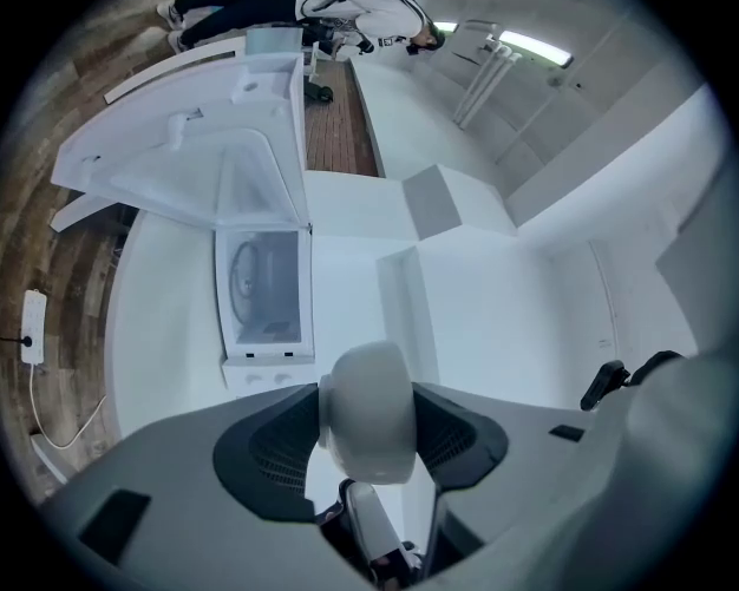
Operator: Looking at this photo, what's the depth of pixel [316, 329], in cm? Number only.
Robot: 72
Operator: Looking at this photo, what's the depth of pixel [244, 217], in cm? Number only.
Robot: 29
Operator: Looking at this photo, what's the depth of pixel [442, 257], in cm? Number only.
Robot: 81
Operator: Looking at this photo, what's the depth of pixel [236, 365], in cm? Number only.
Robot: 36
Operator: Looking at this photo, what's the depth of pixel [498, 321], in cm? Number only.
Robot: 81
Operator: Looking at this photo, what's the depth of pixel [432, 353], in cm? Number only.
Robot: 69
